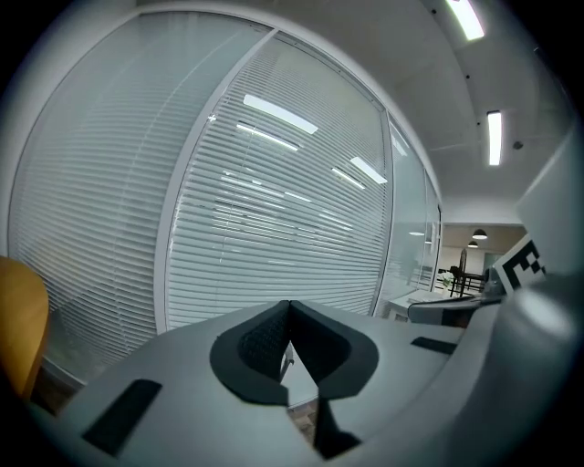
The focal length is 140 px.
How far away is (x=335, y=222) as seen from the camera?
0.52m

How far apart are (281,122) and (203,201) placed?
371mm

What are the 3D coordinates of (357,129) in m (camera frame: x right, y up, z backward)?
(0.356, 0.560, -0.593)

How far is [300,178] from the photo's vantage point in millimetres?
445

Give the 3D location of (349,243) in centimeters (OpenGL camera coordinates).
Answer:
(25.1, -4.2, -55.8)

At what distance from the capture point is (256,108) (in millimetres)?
366

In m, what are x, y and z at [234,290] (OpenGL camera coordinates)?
(-0.160, -0.164, -0.361)

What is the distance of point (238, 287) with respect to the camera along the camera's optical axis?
36.5cm

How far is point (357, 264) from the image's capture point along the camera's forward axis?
23.17 inches

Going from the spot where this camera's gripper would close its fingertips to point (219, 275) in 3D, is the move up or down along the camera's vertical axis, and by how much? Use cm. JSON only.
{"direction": "down", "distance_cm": 6.4}

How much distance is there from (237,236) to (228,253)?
0.169ft

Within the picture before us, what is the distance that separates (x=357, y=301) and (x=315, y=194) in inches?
21.80

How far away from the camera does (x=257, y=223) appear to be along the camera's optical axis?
38.7cm

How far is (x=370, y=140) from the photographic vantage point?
25.28 inches

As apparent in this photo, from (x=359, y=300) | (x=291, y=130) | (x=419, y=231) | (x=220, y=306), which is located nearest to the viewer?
(x=220, y=306)

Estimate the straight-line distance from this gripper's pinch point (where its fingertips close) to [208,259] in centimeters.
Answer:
31.6

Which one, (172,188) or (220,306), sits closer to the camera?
(172,188)

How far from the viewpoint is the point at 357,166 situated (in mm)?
581

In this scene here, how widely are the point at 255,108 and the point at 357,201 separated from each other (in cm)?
54.8

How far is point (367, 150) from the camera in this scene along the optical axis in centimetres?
62.3

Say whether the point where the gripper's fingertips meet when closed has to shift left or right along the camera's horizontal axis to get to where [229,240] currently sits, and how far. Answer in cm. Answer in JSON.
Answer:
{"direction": "left", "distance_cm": 17.4}

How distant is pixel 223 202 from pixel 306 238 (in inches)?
10.98

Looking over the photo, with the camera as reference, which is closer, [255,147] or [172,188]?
[172,188]

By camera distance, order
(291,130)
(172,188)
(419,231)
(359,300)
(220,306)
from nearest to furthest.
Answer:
(172,188) → (220,306) → (291,130) → (359,300) → (419,231)

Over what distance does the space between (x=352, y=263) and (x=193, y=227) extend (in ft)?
1.98

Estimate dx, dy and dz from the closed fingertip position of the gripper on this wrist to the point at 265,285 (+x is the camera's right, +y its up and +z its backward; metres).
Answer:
(-0.084, -0.108, -0.291)

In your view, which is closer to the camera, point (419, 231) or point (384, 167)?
point (384, 167)
